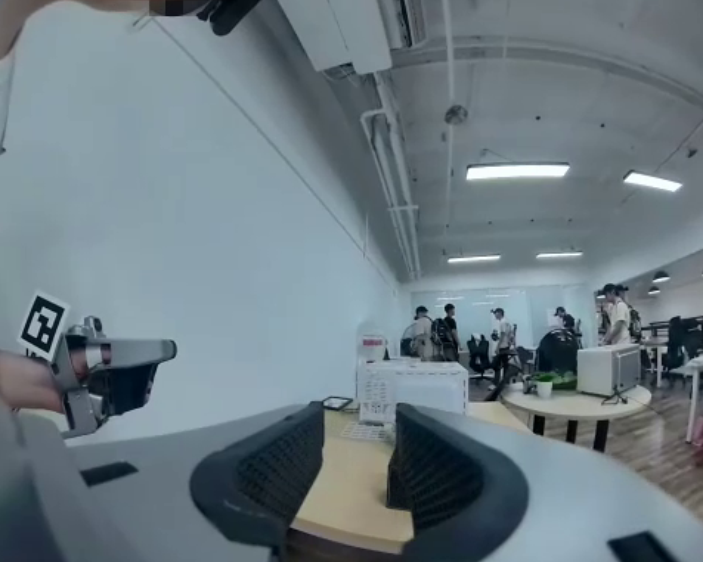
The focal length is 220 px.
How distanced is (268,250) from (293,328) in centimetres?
46.0

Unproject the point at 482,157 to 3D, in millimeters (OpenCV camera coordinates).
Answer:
(1956, -1897, 2875)

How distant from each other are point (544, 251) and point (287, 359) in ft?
21.53

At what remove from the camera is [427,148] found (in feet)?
9.63

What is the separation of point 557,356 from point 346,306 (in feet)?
5.68

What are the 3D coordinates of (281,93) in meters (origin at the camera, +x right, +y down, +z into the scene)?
(-0.474, -1.278, 1.245)

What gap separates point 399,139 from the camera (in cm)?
187.0

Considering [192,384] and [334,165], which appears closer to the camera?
[192,384]

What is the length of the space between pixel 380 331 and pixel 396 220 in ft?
5.55

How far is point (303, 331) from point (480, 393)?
4159mm

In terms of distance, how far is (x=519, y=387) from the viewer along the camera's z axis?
4.349 ft

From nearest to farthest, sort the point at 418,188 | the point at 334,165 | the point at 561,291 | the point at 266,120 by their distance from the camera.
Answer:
1. the point at 266,120
2. the point at 334,165
3. the point at 418,188
4. the point at 561,291

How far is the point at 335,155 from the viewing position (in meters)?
2.17

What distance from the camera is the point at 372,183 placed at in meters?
3.38

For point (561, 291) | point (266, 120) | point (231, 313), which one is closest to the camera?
point (231, 313)

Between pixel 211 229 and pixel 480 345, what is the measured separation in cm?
545.4

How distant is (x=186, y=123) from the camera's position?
2.014 feet

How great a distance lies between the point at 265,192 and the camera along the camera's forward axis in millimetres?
1063

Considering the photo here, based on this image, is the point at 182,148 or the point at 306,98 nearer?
the point at 182,148

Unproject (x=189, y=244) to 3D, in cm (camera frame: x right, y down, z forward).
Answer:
(-54.5, -13.0, 66.0)

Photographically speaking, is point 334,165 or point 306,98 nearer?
point 306,98

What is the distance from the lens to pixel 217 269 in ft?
2.54

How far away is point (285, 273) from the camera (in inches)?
47.52
